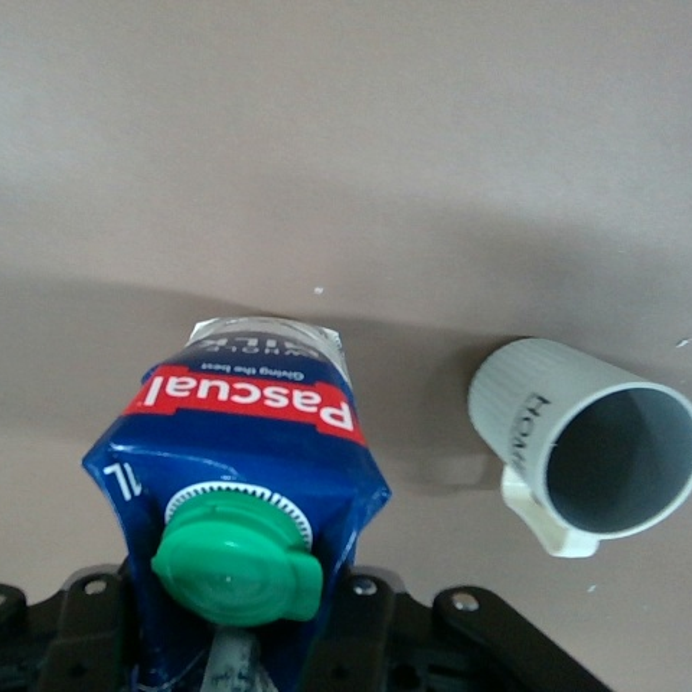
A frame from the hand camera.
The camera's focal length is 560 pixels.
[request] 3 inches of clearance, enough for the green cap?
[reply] Yes
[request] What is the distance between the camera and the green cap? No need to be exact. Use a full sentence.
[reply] Judging by eye, the green cap is 4 inches from the camera.
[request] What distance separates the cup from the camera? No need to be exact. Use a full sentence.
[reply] The cup lies at roughly 13 inches from the camera.
